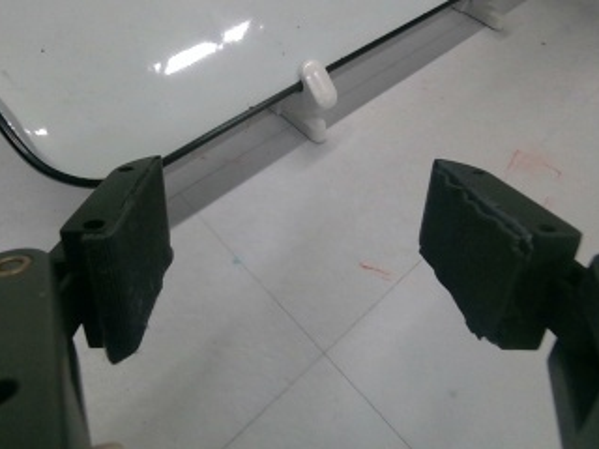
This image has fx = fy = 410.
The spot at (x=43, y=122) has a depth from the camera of 5 inches.
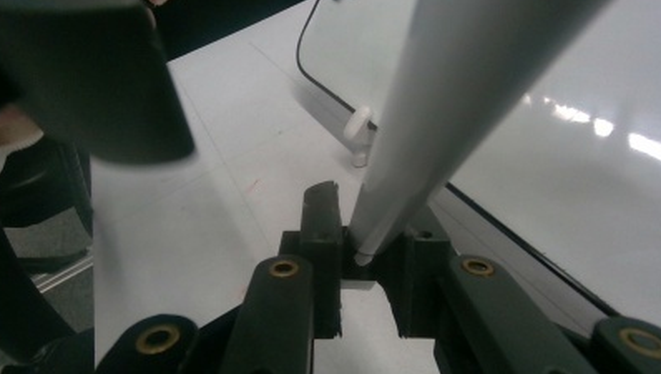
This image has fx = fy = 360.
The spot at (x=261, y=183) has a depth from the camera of 10 inches.
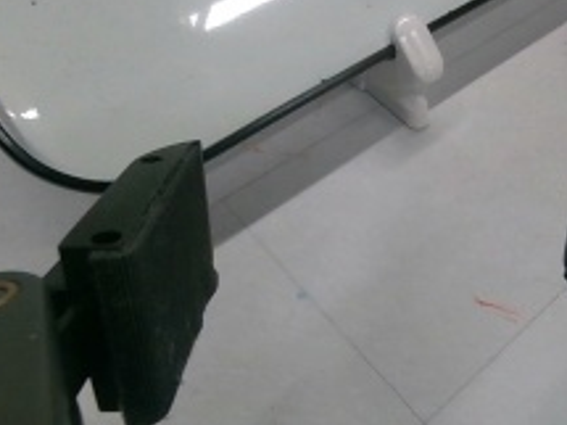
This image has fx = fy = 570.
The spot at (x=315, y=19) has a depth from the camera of 7 inches.
